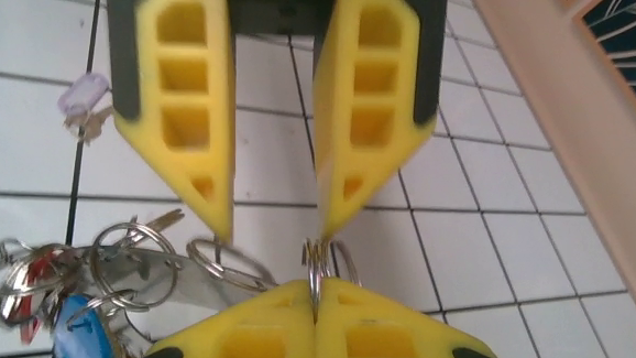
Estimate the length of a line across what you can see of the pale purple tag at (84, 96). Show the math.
Actual span ≈ 2.5 cm
Edges: (72, 84), (93, 105)
Span in the image = √((93 - 72)² + (105 - 84)²) = 30 px
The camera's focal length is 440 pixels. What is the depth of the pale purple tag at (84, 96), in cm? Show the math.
Depth = focal length · actual span / span in the image = 440 · 2.5 / 30 = 36.7 cm
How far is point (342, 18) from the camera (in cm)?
10.2
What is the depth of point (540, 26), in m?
0.707
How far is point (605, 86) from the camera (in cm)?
60.7
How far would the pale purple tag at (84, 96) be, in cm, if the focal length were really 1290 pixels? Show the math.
Depth = focal length · actual span / span in the image = 1290 · 2.5 / 30 = 107.5 cm
